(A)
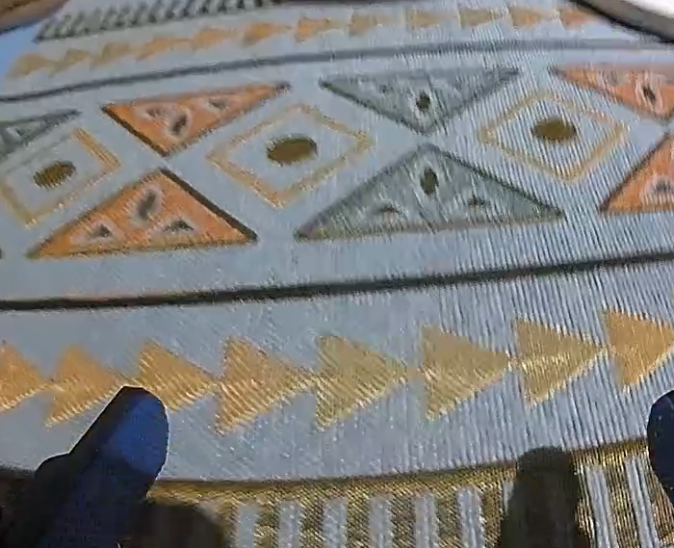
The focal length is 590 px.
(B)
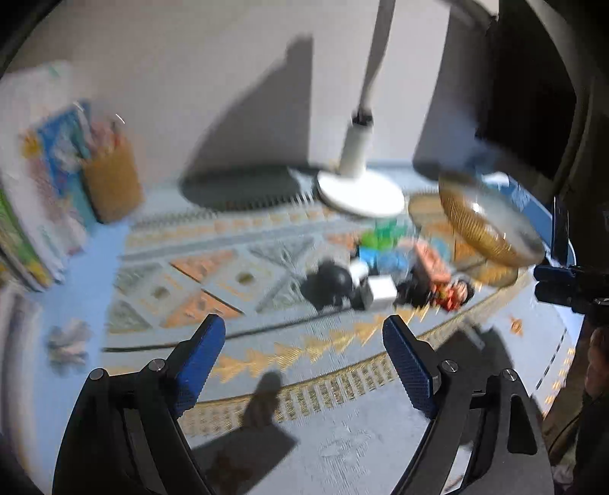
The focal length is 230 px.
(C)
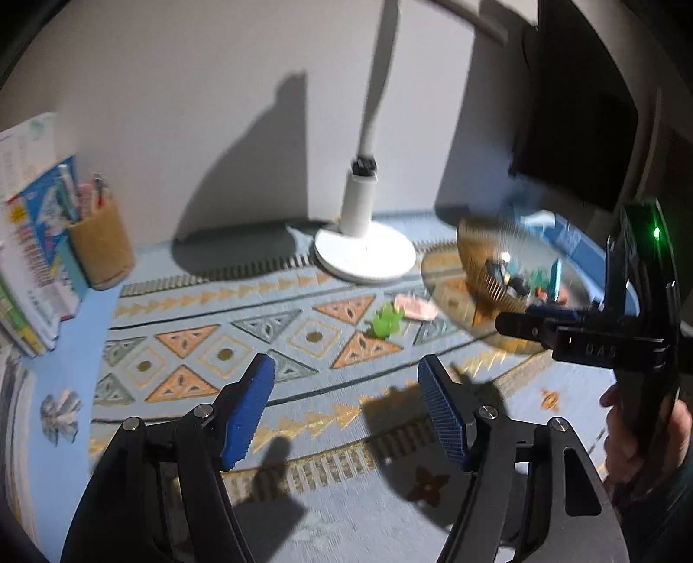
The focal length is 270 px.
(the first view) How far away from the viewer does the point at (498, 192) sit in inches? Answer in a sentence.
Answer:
Judging by eye, the point at (498, 192) is 7.5 inches from the camera.
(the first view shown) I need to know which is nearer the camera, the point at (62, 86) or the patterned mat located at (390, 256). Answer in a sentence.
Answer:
Of the point at (62, 86) and the patterned mat located at (390, 256), the lower depth value goes to the patterned mat located at (390, 256).
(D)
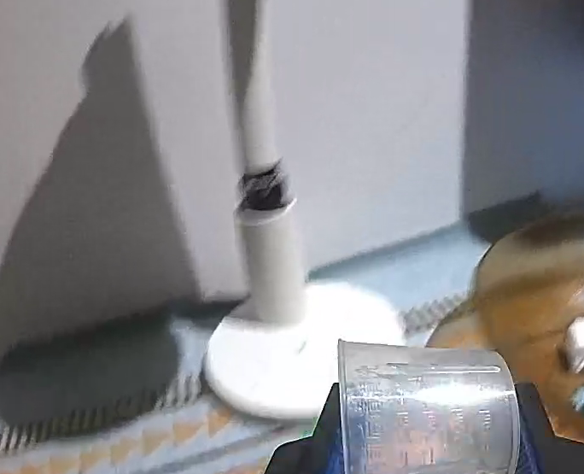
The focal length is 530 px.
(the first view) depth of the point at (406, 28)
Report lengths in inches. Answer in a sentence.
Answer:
From the lens, the point at (406, 28) is about 10.3 inches away.
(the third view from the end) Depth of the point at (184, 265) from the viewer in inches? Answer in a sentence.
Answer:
The point at (184, 265) appears at a camera distance of 9.9 inches.
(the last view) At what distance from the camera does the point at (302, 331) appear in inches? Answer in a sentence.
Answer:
The camera's distance to the point at (302, 331) comes out to 16.2 inches.
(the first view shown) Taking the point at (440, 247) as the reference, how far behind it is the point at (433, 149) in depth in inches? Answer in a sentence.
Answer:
Relative to the point at (440, 247), the point at (433, 149) is further back by 1.1 inches.
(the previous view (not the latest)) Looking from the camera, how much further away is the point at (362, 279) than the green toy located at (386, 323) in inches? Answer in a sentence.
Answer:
Subtracting the depth of the green toy located at (386, 323) from that of the point at (362, 279) gives 2.3 inches.
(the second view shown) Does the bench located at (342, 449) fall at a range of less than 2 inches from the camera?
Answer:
No.
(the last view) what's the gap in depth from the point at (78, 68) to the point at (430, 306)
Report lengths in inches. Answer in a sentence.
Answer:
Seen from the camera, the point at (430, 306) lies further off than the point at (78, 68) by about 2.7 inches.
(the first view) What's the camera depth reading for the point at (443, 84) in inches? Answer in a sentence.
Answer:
The camera is separated from the point at (443, 84) by 9.1 inches.
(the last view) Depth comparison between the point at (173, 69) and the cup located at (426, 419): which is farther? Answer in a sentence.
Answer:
When the point at (173, 69) and the cup located at (426, 419) are compared by camera distance, the farther is the point at (173, 69).
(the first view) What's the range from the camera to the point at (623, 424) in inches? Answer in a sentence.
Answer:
Judging by eye, the point at (623, 424) is 5.3 inches from the camera.
